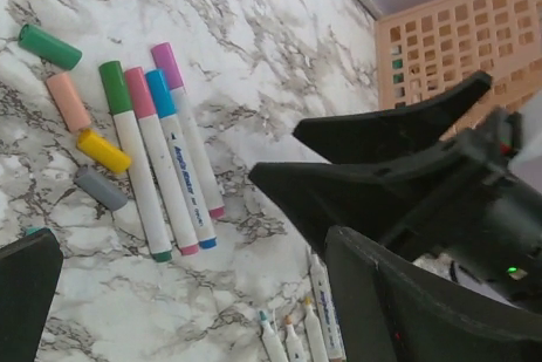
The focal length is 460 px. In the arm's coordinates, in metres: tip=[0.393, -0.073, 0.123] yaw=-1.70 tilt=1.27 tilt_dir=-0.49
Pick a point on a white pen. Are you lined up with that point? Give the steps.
White pen: at (275, 353)
Where the gripper would land if lowered vertically: (25, 255)
Error right in the image ≈ 0.205 m
Error up in the image ≈ -0.065 m
Image right, in the arm's axes = (cos(yaw), sin(yaw)) = (cos(-1.70), sin(-1.70)) = (-0.129, -0.992)
Image up, in the arm's axes = (-sin(yaw), cos(yaw)) = (0.992, -0.129)
Move = error right · image right + error up · image up = 0.205 · (-0.129, -0.992) + (-0.065) · (0.992, -0.129) = (-0.091, -0.195) m
New position = tip + move = (0.393, -0.073) + (-0.091, -0.195) = (0.302, -0.268) m
Length of the move = √((-0.091)² + (-0.195)²) = 0.215 m
Lined up (within 0.02 m)? 0.215 ≥ 0.02, so no
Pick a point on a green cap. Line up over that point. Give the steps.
Green cap: at (111, 74)
Where the gripper would land if lowered vertically: (25, 255)
Error right in the image ≈ 0.037 m
Error up in the image ≈ 0.105 m
Image right, in the arm's axes = (cos(yaw), sin(yaw)) = (cos(-1.70), sin(-1.70)) = (-0.129, -0.992)
Image up, in the arm's axes = (-sin(yaw), cos(yaw)) = (0.992, -0.129)
Move = error right · image right + error up · image up = 0.037 · (-0.129, -0.992) + 0.105 · (0.992, -0.129) = (0.099, -0.050) m
New position = tip + move = (0.393, -0.073) + (0.099, -0.050) = (0.492, -0.123) m
Length of the move = √(0.099² + (-0.050)²) = 0.111 m
Lined up before the move (within 0.02 m)? 0.111 ≥ 0.02, so no
